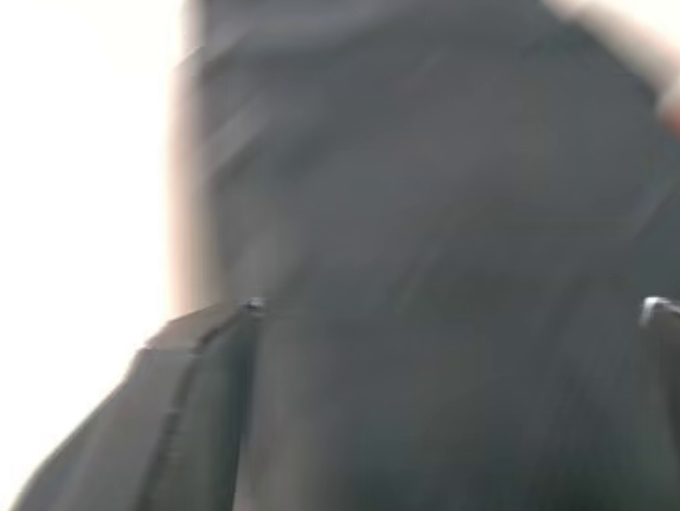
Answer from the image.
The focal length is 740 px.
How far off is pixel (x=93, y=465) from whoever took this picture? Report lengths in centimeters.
6.5 centimeters or so.
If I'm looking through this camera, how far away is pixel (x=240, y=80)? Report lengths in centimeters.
It's 25.3 centimeters away.
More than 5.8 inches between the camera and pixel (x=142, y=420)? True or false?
False
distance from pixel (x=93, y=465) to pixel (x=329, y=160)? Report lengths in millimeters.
They're about 159 millimeters apart.
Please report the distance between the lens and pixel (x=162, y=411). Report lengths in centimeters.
Maybe 7.0 centimeters.
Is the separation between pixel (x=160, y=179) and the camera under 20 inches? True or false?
True
